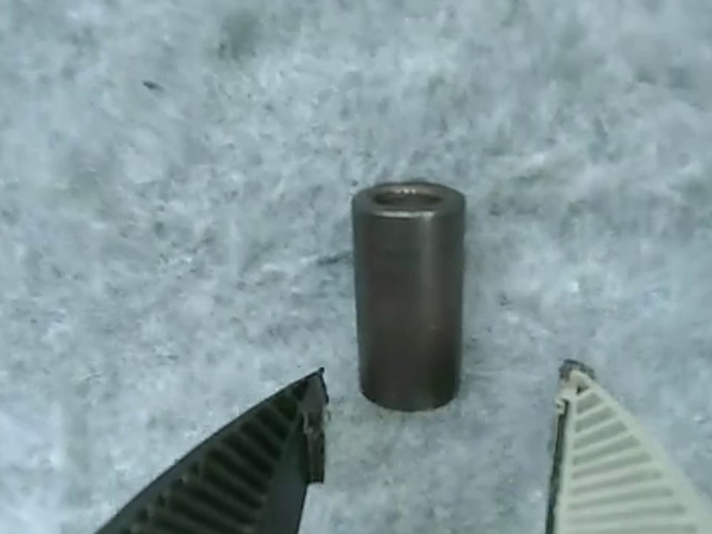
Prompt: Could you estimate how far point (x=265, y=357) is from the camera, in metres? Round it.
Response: About 0.13 m

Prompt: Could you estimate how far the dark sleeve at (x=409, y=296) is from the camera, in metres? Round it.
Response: About 0.11 m

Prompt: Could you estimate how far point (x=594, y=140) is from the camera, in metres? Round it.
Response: About 0.11 m

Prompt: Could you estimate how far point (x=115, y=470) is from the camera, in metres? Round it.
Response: About 0.14 m

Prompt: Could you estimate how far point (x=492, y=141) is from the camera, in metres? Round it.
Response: About 0.11 m

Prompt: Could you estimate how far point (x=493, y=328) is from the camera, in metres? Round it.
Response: About 0.12 m

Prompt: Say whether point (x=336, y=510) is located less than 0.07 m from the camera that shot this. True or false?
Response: False

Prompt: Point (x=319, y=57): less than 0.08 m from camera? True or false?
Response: False

